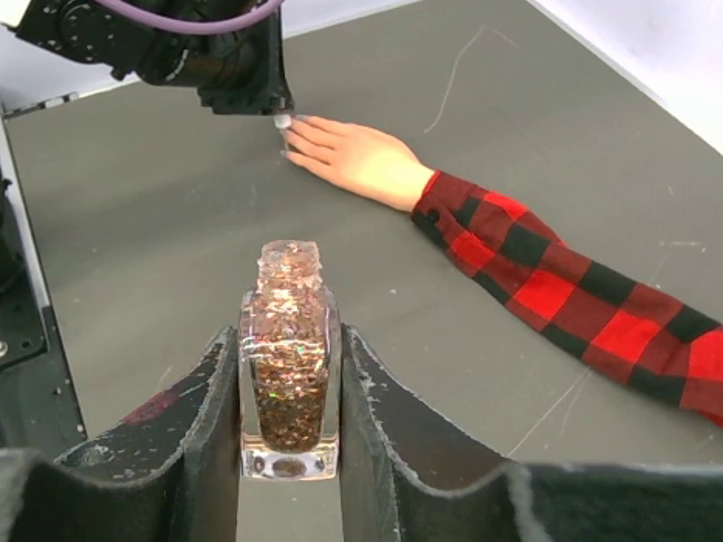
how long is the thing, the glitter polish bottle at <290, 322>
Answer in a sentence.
Taking its longest dimension, the glitter polish bottle at <290, 322> measures about 5.3 centimeters.

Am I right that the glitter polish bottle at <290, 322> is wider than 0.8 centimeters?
Yep.

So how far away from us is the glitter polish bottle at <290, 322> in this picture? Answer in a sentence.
The glitter polish bottle at <290, 322> sits 12.0 centimeters from the camera.

